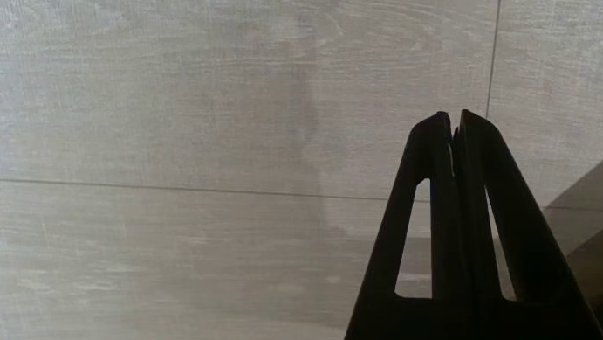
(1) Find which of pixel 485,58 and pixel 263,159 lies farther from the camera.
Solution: pixel 263,159
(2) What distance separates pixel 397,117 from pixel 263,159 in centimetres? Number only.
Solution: 11.5
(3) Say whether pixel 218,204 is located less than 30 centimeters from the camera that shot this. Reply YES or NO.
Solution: NO
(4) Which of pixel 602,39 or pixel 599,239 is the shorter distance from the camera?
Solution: pixel 602,39
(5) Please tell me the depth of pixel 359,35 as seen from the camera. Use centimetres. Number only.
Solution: 41.7
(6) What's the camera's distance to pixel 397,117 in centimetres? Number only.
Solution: 43.9
